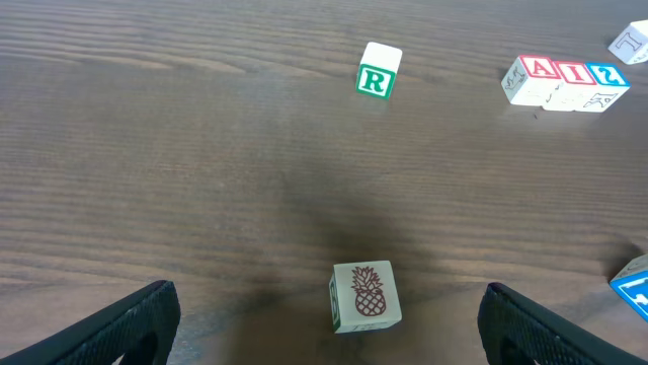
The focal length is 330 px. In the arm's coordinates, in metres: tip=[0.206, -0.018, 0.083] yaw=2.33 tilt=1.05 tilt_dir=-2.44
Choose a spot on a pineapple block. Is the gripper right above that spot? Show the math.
Pineapple block: pixel (366, 305)
Going straight down, the gripper lands at: (307, 345)
Gap right in the image ≈ 0.026 m
Gap up in the image ≈ 0.014 m
Image right, in the arm's axes = (cos(yaw), sin(yaw)) = (cos(2.33), sin(2.33)) = (-0.688, 0.725)
Image up, in the arm's axes = (-sin(yaw), cos(yaw)) = (-0.725, -0.688)
Move = gap right * image right + gap up * image up = 0.026 * (-0.688, 0.725) + 0.014 * (-0.725, -0.688) = (-0.028, 0.009) m
Target = tip + move = (0.206, -0.018) + (-0.028, 0.009) = (0.178, -0.009) m
Distance to move = sqrt((-0.028)^2 + 0.009^2) = 0.029 m
Lined up (within 0.02 m)? 0.029 >= 0.02, so no
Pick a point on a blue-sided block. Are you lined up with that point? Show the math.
Blue-sided block: pixel (629, 284)
Going straight down, the gripper lands at: (307, 345)
Gap right in the image ≈ 0.192 m
Gap up in the image ≈ 0.035 m
Image right, in the arm's axes = (cos(yaw), sin(yaw)) = (cos(2.33), sin(2.33)) = (-0.688, 0.725)
Image up, in the arm's axes = (-sin(yaw), cos(yaw)) = (-0.725, -0.688)
Move = gap right * image right + gap up * image up = 0.192 * (-0.688, 0.725) + 0.035 * (-0.725, -0.688) = (-0.157, 0.115) m
Target = tip + move = (0.206, -0.018) + (-0.157, 0.115) = (0.049, 0.097) m
Distance to move = sqrt((-0.157)^2 + 0.115^2) = 0.195 m
Lined up (within 0.02 m)? 0.195 >= 0.02, so no
